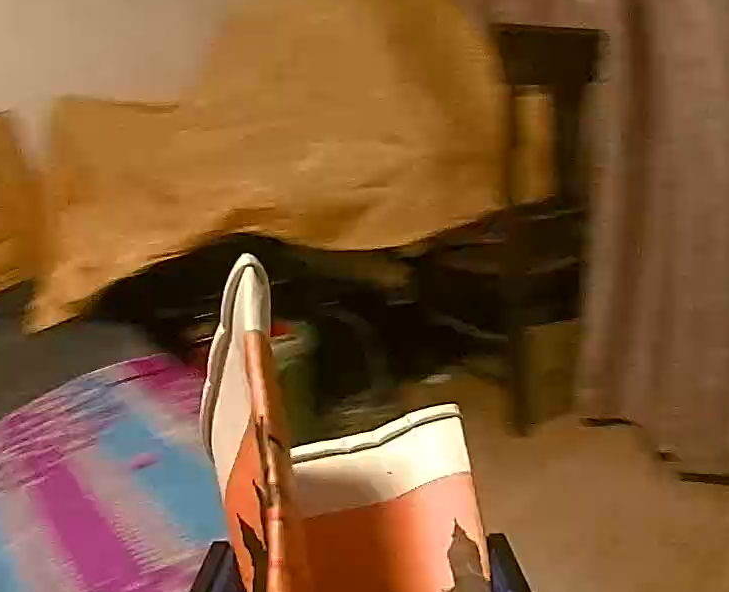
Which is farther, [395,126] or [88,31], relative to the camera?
[88,31]

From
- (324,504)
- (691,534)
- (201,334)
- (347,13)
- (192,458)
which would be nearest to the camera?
(324,504)

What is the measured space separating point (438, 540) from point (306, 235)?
4.303ft

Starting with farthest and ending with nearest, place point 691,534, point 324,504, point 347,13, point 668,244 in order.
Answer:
1. point 347,13
2. point 668,244
3. point 691,534
4. point 324,504

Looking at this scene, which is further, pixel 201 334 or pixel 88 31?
pixel 88 31

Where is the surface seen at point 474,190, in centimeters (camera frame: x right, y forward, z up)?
(26.7, 148.8, 26.4)

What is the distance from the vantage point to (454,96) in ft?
5.13

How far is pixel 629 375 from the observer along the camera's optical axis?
1.41m

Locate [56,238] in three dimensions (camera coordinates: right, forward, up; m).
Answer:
(-0.766, 1.409, 0.171)

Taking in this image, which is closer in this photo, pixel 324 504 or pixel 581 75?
pixel 324 504

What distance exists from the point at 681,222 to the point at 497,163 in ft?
1.66

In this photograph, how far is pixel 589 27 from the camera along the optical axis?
1.27m

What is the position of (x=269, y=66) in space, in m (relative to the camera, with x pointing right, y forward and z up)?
(-0.271, 1.707, 0.682)

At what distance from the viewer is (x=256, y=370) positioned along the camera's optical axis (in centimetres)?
10.0

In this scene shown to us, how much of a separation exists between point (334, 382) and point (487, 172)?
0.68 metres

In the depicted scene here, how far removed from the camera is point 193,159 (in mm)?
1547

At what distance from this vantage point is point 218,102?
1724 mm

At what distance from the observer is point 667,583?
0.98 meters

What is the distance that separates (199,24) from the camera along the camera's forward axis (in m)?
1.97

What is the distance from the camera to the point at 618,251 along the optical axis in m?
1.32

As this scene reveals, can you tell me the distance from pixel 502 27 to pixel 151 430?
3.174 ft

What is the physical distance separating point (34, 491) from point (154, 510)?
21.8 centimetres

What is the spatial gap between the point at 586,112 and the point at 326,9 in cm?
81.2
